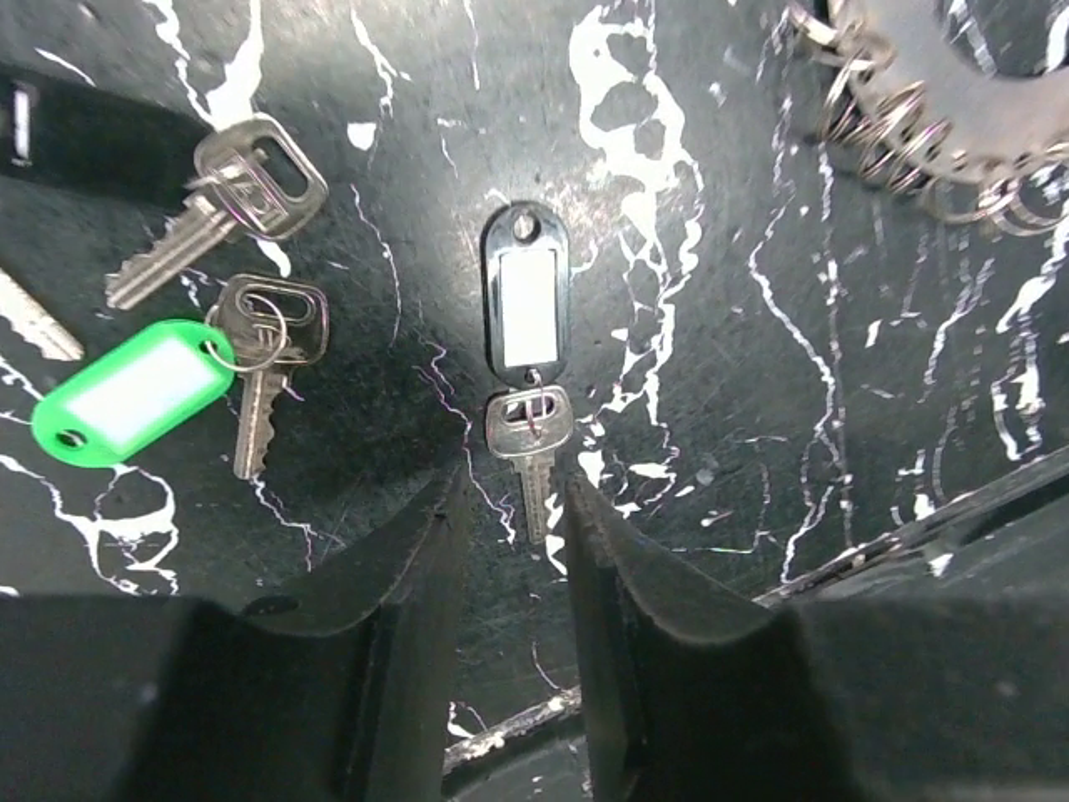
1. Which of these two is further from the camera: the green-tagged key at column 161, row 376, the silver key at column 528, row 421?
silver key
